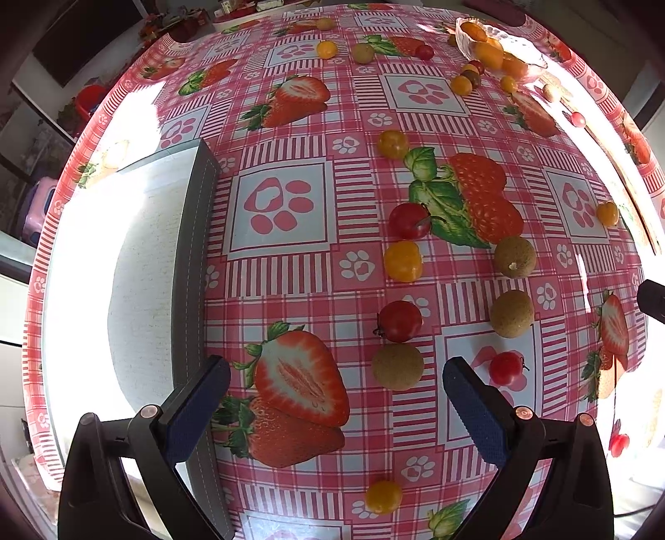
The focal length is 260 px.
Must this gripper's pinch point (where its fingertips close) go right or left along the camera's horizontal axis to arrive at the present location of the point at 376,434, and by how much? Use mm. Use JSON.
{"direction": "right", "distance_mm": 23}

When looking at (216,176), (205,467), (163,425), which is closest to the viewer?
(163,425)

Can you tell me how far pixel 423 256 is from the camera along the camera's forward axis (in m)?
0.14

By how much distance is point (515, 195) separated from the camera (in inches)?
5.74

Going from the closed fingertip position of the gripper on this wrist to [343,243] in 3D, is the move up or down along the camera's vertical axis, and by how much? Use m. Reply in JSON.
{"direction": "up", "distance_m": 0.058}

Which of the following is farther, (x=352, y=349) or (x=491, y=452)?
(x=352, y=349)

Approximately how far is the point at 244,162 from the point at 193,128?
0.10m

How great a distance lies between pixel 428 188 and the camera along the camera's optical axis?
15.3 cm

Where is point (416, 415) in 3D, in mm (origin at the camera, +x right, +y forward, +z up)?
(44, 122, -72)

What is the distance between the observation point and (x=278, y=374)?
135mm

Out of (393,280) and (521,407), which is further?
(393,280)

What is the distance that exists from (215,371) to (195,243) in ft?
0.28

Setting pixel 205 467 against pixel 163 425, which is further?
pixel 205 467

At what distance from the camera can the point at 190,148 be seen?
0.484 ft

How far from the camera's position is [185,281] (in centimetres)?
12.7

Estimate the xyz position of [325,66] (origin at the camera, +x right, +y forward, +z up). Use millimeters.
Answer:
(-11, 201, 232)

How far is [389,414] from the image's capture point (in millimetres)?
124

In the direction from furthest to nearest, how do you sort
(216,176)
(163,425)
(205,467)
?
(216,176), (205,467), (163,425)

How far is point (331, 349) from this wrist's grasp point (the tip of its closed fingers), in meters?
0.005

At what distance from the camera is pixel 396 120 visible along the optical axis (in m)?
0.17

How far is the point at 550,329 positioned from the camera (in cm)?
12.2

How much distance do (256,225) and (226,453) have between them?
149 mm

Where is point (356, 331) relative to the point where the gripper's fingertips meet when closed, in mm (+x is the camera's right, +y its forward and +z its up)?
(12, 6, 9)

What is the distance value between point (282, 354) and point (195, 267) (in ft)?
0.24

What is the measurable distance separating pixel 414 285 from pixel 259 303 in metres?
0.09

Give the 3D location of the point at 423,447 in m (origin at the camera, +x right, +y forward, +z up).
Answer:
(0.049, 0.117, -0.092)

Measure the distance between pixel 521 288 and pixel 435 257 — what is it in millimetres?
63
